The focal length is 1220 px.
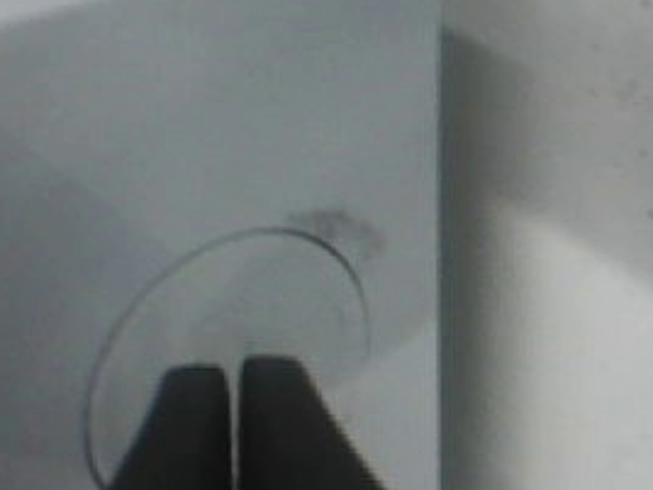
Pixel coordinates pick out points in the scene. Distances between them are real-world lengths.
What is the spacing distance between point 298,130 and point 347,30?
0.038 ft

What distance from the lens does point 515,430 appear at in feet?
0.552

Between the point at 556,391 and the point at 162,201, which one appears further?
the point at 556,391

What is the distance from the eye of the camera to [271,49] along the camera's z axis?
118mm

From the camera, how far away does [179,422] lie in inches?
4.07

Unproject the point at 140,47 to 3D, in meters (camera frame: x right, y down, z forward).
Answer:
(-0.017, -0.018, 0.109)

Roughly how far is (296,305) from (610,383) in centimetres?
4.2

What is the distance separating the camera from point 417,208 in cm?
13.7

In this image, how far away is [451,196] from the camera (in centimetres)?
16.5

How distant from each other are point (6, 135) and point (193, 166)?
0.020 m

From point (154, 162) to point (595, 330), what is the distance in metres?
0.063

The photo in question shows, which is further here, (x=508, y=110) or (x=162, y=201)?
(x=508, y=110)

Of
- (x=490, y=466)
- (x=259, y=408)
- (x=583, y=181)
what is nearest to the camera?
(x=259, y=408)

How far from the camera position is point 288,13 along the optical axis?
0.119 meters

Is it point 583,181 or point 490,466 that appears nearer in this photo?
point 583,181

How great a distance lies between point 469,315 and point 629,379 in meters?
0.029

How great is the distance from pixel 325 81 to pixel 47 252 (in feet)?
0.111

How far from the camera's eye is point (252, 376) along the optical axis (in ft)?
0.383

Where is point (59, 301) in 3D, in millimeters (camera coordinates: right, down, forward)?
(-25, 5, 112)

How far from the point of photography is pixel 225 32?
114 millimetres

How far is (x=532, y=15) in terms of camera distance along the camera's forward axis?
0.144 m

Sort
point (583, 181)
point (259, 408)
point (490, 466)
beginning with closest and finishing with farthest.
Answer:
point (259, 408), point (583, 181), point (490, 466)

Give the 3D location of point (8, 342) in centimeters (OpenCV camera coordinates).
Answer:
(-2.9, 0.9, 11.1)
